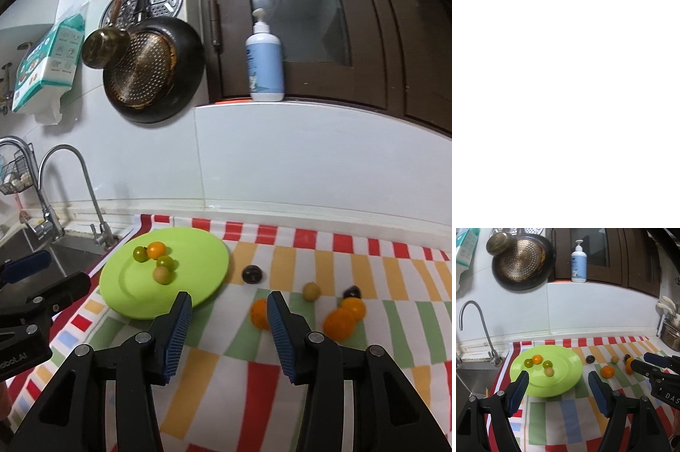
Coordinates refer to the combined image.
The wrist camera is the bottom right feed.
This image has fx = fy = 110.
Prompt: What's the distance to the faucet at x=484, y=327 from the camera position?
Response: about 26.1 centimetres

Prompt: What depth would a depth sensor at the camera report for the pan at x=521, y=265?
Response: about 24.2 centimetres

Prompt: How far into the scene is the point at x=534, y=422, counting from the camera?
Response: about 16.5 centimetres

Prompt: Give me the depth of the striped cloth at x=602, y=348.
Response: about 41.4 centimetres

